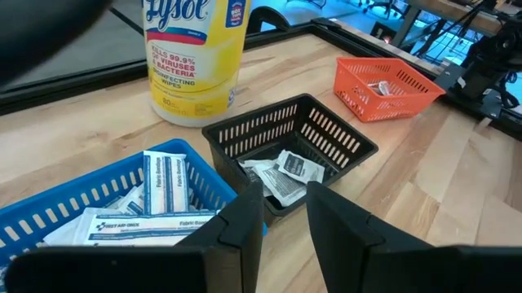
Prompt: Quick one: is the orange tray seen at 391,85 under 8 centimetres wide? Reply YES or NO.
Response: NO

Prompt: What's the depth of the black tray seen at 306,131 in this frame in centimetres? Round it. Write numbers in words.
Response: Thirty-five centimetres

